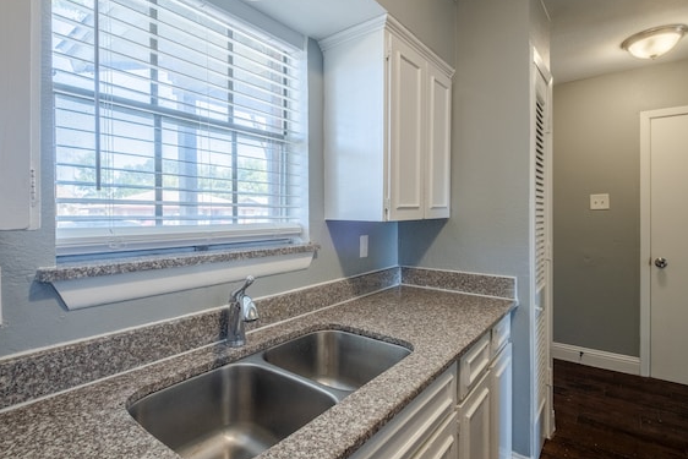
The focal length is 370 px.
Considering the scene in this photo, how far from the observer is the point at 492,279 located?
6.25 feet

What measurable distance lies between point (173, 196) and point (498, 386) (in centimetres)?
156

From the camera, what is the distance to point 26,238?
2.71ft

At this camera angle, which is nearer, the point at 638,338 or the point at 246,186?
the point at 246,186

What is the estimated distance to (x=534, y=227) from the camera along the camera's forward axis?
182 cm

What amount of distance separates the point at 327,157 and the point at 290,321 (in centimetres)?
73

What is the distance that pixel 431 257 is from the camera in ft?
6.88

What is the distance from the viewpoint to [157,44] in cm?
113

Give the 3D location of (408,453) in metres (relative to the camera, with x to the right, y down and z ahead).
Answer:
(0.16, 0.58, 0.97)

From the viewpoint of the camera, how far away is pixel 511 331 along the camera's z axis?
1.86m

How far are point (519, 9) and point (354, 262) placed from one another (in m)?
1.46

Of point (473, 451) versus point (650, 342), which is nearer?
point (473, 451)

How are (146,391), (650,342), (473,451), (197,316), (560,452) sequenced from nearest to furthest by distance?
(146,391) < (197,316) < (473,451) < (560,452) < (650,342)

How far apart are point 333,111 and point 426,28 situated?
61 centimetres

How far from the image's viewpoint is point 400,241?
2200 millimetres

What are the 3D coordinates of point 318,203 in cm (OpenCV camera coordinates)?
(-11, -12, 164)

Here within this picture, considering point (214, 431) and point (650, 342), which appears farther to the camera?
point (650, 342)

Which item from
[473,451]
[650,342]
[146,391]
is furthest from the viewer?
[650,342]

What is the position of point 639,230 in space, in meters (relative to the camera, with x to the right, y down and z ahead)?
(2.29, 0.01, 2.97)

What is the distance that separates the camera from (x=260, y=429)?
1.08 meters

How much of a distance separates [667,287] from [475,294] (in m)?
2.00

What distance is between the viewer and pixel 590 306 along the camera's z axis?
10.4ft

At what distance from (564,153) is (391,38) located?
2.43 metres
